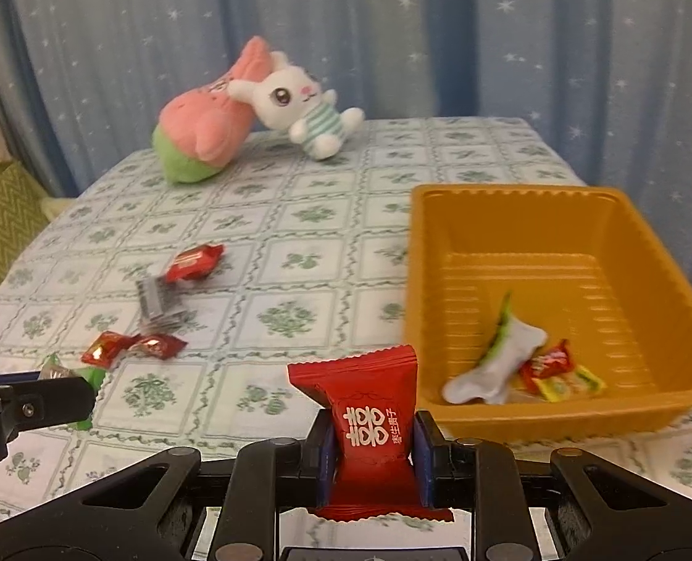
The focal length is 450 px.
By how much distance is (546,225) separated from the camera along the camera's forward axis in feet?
1.376

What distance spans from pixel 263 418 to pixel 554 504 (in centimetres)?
26.4

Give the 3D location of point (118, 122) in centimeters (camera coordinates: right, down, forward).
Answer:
(-64.6, -45.4, 114.8)

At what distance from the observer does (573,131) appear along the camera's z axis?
32.85 inches

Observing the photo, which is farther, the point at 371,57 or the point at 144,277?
the point at 371,57

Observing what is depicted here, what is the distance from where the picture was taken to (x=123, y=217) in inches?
24.33

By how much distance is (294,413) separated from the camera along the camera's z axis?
1.031ft

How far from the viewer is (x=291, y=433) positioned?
302 millimetres

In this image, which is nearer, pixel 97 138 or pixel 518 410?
pixel 518 410

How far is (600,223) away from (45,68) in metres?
1.507

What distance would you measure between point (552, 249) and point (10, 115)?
160.7 cm

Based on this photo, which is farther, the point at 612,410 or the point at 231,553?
the point at 612,410

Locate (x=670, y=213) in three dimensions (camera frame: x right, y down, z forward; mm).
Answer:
(668, -152, 785)

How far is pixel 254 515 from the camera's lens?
66 millimetres

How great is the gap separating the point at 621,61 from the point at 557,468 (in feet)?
2.946

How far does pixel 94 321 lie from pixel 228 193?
0.269 m

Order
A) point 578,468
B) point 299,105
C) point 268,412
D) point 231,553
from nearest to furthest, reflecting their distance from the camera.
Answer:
point 231,553
point 578,468
point 268,412
point 299,105

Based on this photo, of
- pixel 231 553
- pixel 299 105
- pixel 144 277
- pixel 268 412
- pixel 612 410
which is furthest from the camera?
pixel 299 105

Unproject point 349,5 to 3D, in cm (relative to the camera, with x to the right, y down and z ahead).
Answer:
(-0.1, -55.6, 81.4)

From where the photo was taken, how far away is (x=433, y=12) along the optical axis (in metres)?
0.719

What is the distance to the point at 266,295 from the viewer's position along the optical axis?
0.430 metres

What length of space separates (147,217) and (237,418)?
39.9 cm

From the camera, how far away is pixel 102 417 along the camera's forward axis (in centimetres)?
32.7
